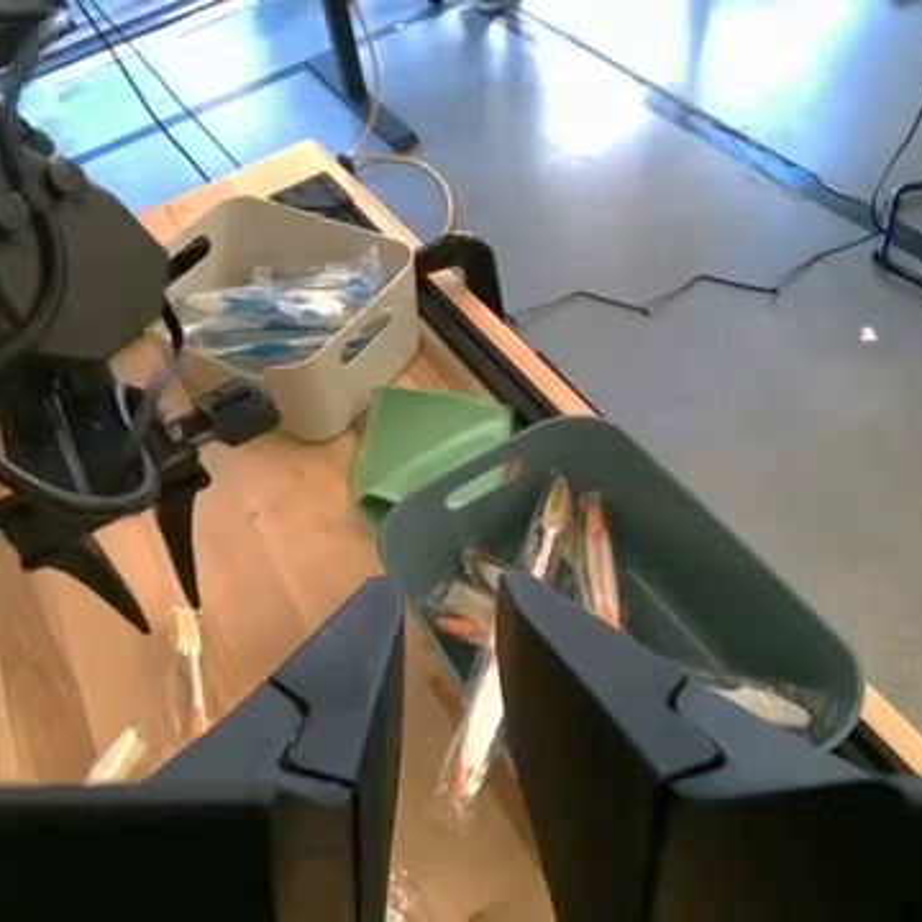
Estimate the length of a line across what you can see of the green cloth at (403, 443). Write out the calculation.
True size ≈ 9.7 cm
Endpoints: (352, 480), (471, 395)
Size in the image = sqrt((471 - 352)^2 + (480 - 395)^2) = 146 px
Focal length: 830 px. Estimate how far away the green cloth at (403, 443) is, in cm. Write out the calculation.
Distance from the camera = focal length * true size / size in the image = 830 * 9.7 / 146 = 55.1 cm
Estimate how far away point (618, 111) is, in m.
2.371
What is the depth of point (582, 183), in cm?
217.3
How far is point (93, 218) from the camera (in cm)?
30.0
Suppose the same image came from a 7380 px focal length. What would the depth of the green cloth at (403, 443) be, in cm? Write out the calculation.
Distance from the camera = focal length * true size / size in the image = 7380 * 9.7 / 146 = 490.3 cm
